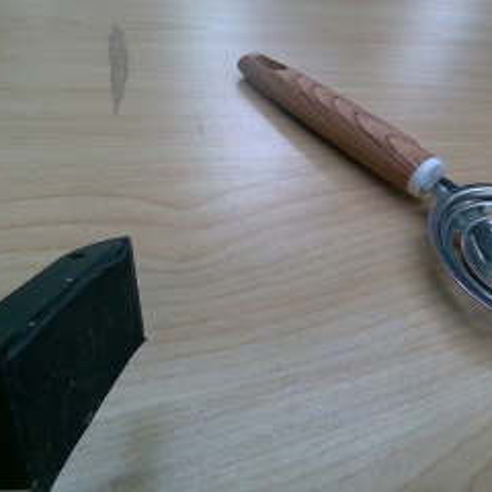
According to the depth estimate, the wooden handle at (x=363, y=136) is 18.5 centimetres from the camera.
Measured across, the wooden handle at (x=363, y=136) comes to 1.9 centimetres.
